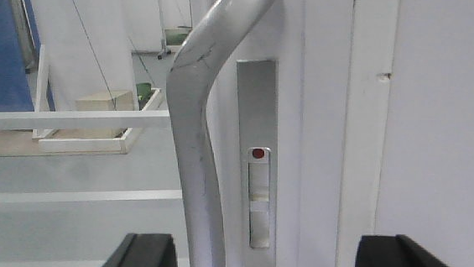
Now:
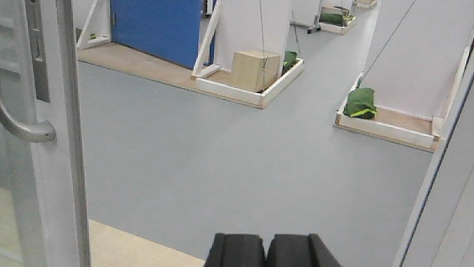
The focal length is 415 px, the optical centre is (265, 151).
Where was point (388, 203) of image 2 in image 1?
hidden
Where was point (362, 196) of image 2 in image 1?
hidden
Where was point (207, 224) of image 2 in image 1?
out of view
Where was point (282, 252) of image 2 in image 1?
on the gripper
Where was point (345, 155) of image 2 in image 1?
hidden
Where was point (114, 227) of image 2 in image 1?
out of view
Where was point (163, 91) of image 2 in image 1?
[0, 166]
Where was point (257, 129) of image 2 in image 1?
[125, 178]
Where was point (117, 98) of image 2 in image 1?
out of view
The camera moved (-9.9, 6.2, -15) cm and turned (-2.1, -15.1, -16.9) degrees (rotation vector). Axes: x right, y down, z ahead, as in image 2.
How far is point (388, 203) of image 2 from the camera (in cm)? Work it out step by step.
In image 1: hidden, so can't triangulate
Depth: about 203.6 cm
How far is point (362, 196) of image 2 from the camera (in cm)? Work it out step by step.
In image 1: hidden, so can't triangulate
Depth: about 206.4 cm
